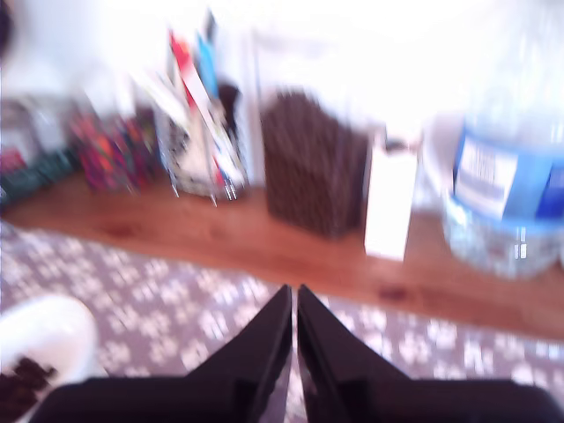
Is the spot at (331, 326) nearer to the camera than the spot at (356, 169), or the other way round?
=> The spot at (331, 326)
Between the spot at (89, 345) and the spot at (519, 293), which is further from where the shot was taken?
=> The spot at (519, 293)
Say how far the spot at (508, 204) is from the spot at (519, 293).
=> 11.7 cm
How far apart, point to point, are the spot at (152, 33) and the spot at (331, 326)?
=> 63.0 cm
